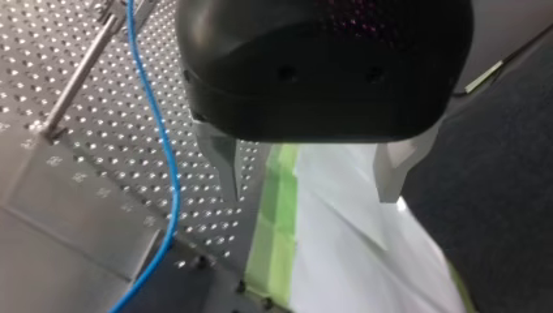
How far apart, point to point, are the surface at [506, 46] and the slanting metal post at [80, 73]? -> About 124 cm, straight-line.
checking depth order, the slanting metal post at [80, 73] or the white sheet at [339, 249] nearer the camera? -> Going with the slanting metal post.
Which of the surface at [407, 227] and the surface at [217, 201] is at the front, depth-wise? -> Looks like the surface at [217, 201].
